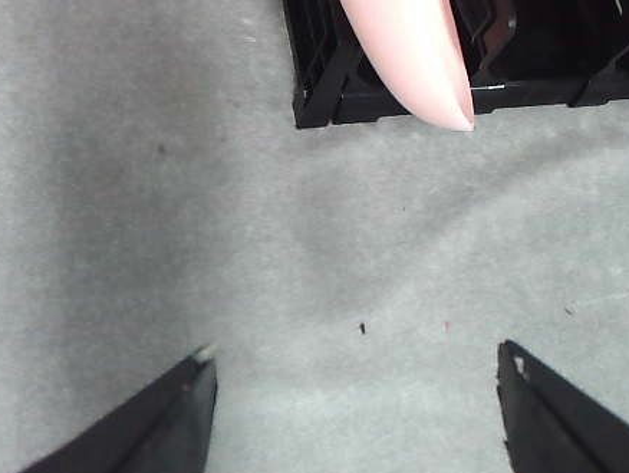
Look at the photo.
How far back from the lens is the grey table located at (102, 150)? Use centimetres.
Roughly 29.8 centimetres
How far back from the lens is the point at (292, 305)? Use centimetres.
Roughly 29.9 centimetres
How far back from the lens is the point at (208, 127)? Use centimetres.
Roughly 31.2 centimetres
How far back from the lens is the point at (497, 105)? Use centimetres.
Roughly 34.4 centimetres
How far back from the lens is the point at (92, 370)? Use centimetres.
Roughly 27.5 centimetres
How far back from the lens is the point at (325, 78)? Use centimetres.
Roughly 27.8 centimetres
